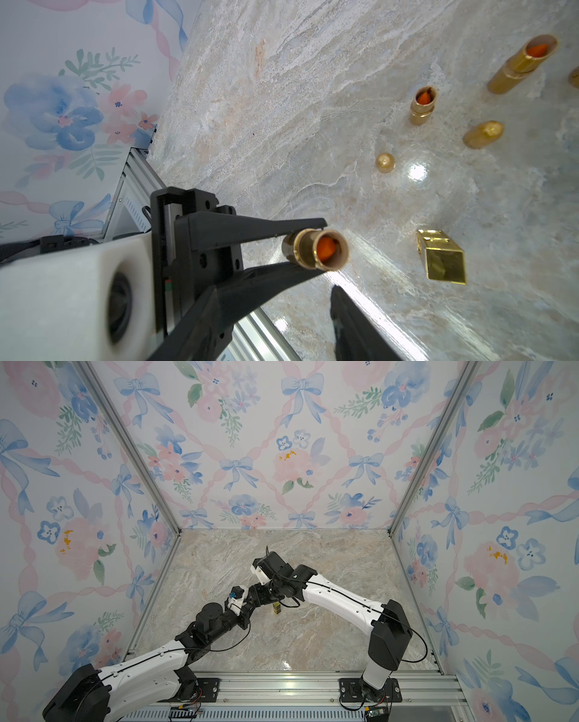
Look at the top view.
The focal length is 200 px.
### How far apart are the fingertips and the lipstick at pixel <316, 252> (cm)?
about 2.8 centimetres

